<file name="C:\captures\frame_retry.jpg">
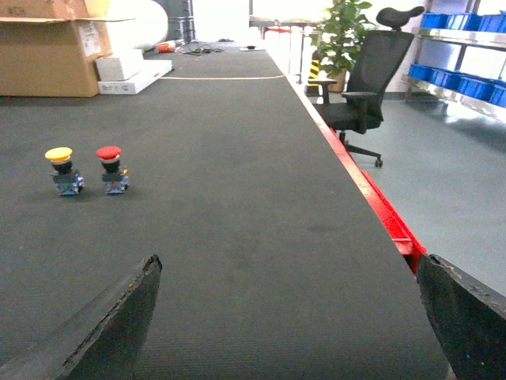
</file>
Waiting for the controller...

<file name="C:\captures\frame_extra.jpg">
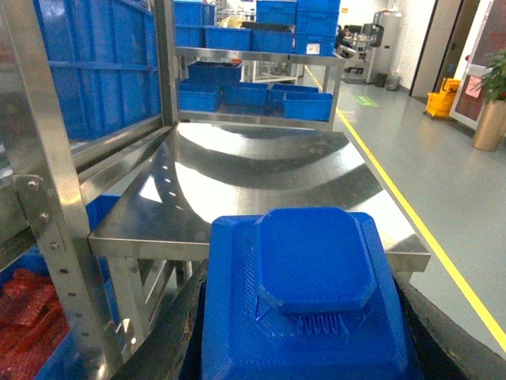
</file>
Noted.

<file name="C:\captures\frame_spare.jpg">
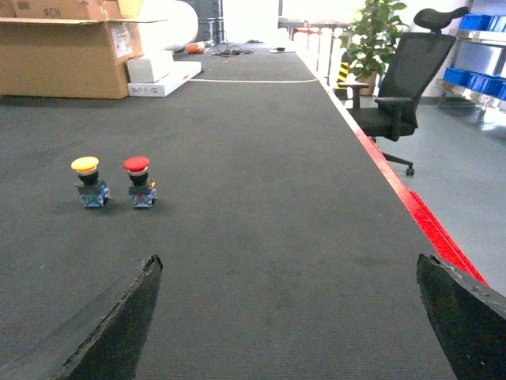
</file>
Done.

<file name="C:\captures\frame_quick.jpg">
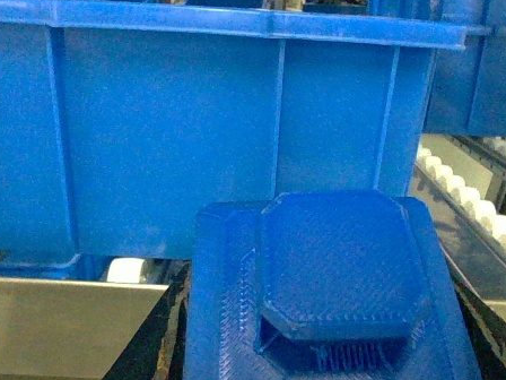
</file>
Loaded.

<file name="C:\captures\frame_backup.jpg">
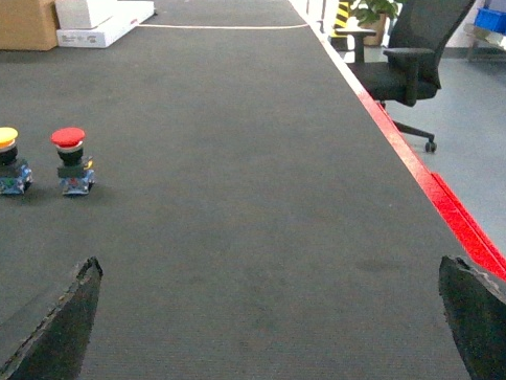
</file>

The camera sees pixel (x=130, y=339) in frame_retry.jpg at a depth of 82 mm.
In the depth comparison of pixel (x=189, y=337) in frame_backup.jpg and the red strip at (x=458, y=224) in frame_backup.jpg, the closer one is pixel (x=189, y=337) in frame_backup.jpg.
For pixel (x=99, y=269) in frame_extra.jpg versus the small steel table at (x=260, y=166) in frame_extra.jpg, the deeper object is the small steel table at (x=260, y=166) in frame_extra.jpg.
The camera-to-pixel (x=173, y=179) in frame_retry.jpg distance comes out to 607 mm.
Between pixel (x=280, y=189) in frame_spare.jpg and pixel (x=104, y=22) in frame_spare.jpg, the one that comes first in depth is pixel (x=280, y=189) in frame_spare.jpg.
